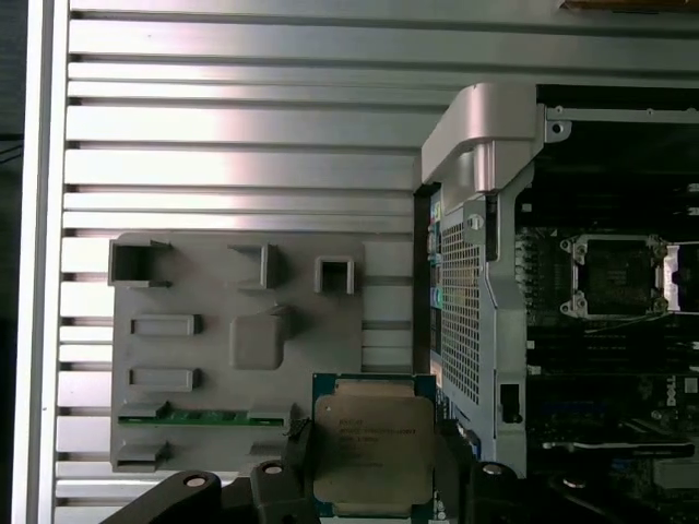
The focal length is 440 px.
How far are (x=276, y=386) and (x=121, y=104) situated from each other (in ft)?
0.957

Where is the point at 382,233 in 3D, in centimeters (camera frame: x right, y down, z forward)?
(3.2, -3.0, 39.4)

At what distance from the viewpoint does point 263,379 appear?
0.380 m

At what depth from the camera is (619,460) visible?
1.201 feet

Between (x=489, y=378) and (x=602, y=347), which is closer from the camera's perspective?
(x=489, y=378)

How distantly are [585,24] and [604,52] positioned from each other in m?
0.032

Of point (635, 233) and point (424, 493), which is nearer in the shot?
point (424, 493)

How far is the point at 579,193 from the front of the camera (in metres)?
0.377

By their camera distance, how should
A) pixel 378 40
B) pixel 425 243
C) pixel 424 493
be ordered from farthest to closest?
pixel 378 40 → pixel 425 243 → pixel 424 493

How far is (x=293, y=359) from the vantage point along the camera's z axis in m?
0.382

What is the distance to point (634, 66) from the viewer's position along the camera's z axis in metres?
0.405

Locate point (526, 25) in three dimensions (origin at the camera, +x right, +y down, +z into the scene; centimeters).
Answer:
(16.9, -22.6, 40.3)

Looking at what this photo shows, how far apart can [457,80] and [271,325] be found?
29.5cm

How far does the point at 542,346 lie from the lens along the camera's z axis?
372 millimetres

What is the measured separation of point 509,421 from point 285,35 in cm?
36.8

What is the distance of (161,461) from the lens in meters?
0.365

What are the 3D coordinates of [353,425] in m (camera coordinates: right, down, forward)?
(0.002, 0.056, 0.152)

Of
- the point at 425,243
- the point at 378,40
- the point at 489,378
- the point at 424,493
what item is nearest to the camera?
the point at 424,493

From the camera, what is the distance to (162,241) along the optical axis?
1.253 feet

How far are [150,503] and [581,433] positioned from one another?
32.1 centimetres

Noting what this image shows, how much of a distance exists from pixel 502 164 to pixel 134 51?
0.352 m

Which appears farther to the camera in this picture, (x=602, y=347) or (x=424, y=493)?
(x=602, y=347)

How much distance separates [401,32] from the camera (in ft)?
1.309
